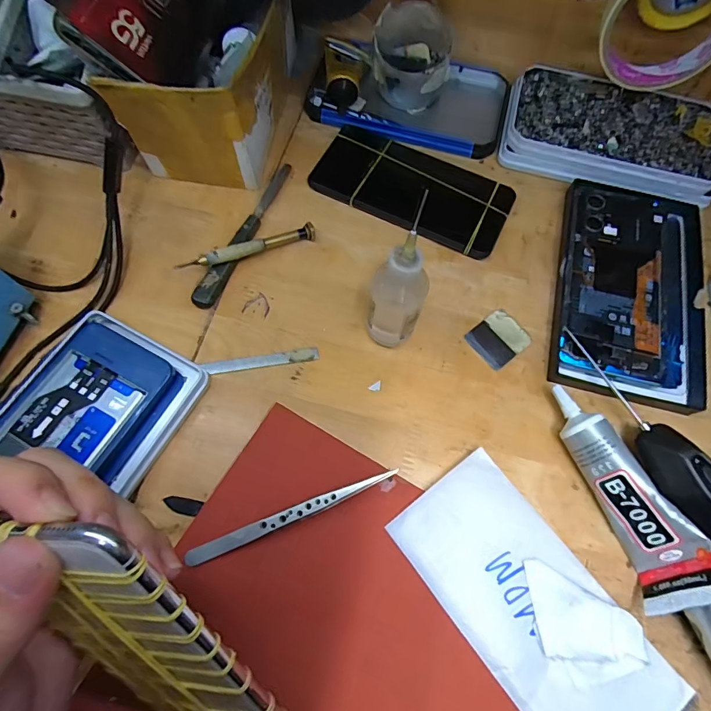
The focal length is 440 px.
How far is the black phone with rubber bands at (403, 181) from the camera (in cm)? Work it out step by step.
Opposite edges: (324, 152), (502, 228)
Physical size across the view ≈ 16.1 cm
Size in pixels = √((502 - 324)² + (228 - 152)²) = 194 px
Depth = focal length × physical size / size in pixels = 440 × 16.1 / 194 = 36.5 cm
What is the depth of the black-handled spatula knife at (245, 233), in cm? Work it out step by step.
Opposite edges: (284, 163), (200, 308)
Physical size across the view ≈ 13.2 cm
Size in pixels = √((284 - 200)² + (308 - 163)²) = 168 px
Depth = focal length × physical size / size in pixels = 440 × 13.2 / 168 = 34.6 cm
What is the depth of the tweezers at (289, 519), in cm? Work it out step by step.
Opposite edges: (183, 562), (395, 470)
Physical size across the view ≈ 13.9 cm
Size in pixels = √((395 - 183)² + (562 - 470)²) = 231 px
Depth = focal length × physical size / size in pixels = 440 × 13.9 / 231 = 26.5 cm
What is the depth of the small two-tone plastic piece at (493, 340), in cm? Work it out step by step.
Opposite edges: (478, 355), (517, 321)
Physical size across the view ≈ 3.8 cm
Size in pixels = √((517 - 478)² + (355 - 321)²) = 52 px
Depth = focal length × physical size / size in pixels = 440 × 3.8 / 52 = 32.2 cm
